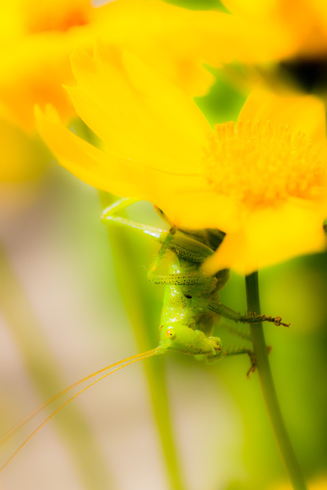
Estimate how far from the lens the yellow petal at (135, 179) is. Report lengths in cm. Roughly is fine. ~8cm
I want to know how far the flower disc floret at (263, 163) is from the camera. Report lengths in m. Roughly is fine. ~0.08m
